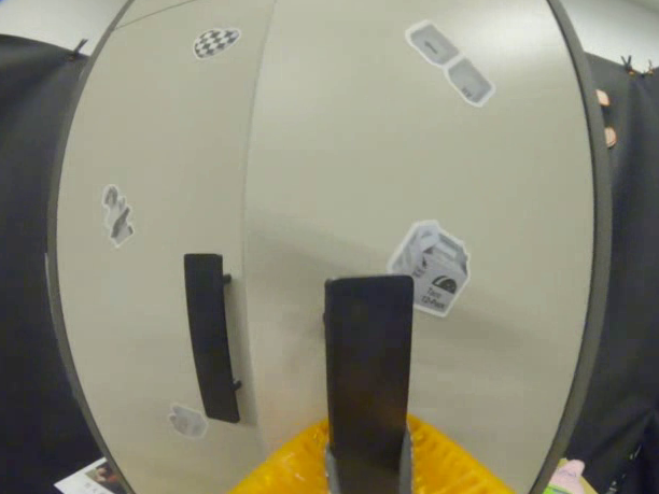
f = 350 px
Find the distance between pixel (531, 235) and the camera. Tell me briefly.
It's 218 mm away.

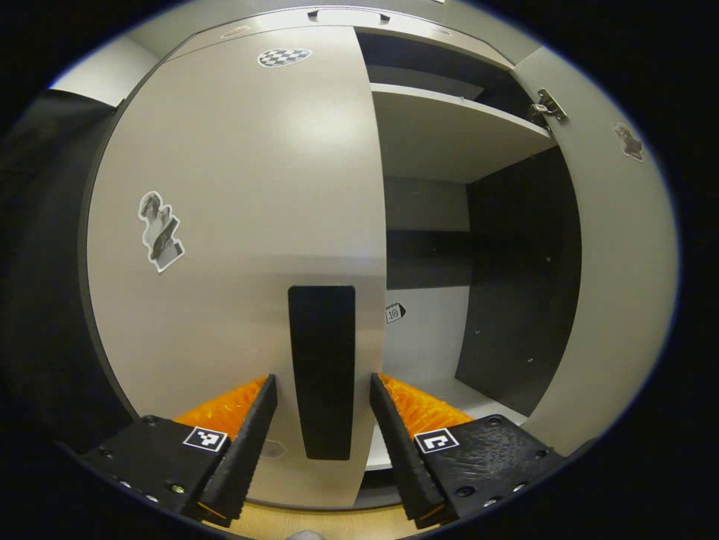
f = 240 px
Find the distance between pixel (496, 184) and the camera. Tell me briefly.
It's 332 mm away.

